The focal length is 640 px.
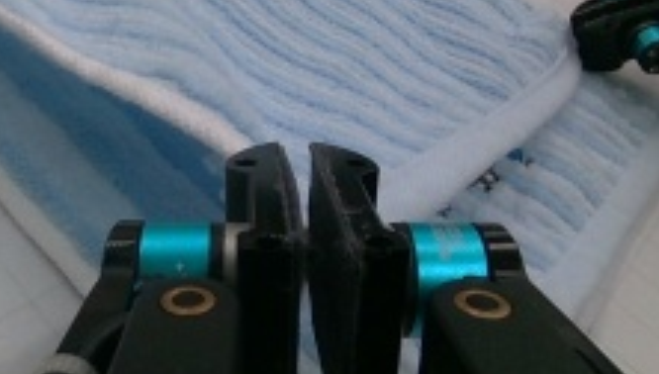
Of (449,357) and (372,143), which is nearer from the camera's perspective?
(449,357)

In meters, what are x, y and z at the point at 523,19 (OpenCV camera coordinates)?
(0.088, -0.078, 0.311)

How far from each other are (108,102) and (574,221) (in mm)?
157

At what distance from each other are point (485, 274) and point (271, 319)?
0.089ft

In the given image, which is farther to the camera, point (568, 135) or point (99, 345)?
point (568, 135)

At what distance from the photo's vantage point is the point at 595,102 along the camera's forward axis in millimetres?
297

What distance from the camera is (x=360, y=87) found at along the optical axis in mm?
226

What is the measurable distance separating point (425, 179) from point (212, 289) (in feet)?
0.432

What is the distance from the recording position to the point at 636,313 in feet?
0.681

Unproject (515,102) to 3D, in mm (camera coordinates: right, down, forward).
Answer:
(68, -32, 254)

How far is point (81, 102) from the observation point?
0.162 metres

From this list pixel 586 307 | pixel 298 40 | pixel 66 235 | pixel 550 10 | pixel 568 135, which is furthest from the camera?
pixel 550 10

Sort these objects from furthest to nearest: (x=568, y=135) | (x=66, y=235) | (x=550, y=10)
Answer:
1. (x=550, y=10)
2. (x=568, y=135)
3. (x=66, y=235)

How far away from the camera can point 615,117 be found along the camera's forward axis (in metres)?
0.296

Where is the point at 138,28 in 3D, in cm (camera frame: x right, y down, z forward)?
(-6.0, -5.0, 19.4)

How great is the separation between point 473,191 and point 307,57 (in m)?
0.072

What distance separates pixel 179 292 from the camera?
0.070 meters

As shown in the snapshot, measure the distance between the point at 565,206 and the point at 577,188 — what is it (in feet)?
0.048

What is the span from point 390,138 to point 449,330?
5.69 inches

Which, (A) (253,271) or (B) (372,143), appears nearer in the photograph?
(A) (253,271)

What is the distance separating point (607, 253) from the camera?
0.222 metres

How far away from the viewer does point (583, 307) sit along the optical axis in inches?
7.85

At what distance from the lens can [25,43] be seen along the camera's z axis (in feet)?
0.510
